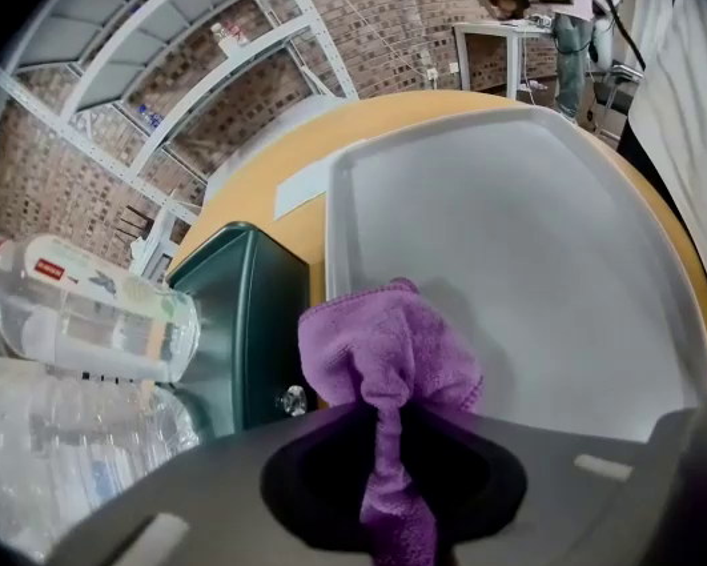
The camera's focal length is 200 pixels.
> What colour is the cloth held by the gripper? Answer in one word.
Purple
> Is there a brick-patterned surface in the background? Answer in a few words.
Yes, there is.
> Check: the tray at (525, 259) nearer than 6 cm to camera?
no
> The cloth at (392, 358) or the spot at (274, 283): which one is nearer the camera?
the cloth at (392, 358)
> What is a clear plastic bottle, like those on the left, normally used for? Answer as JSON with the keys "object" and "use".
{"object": "bottle", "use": "holding liquids"}
> What is the direct line distance between the cloth at (392, 358) and the dark green box at (241, 324) in cm?
about 9.0 cm
> nearer the camera? the spot at (450, 140) or the dark green box at (241, 324)
the dark green box at (241, 324)
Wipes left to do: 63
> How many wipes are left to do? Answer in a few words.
63 wipes
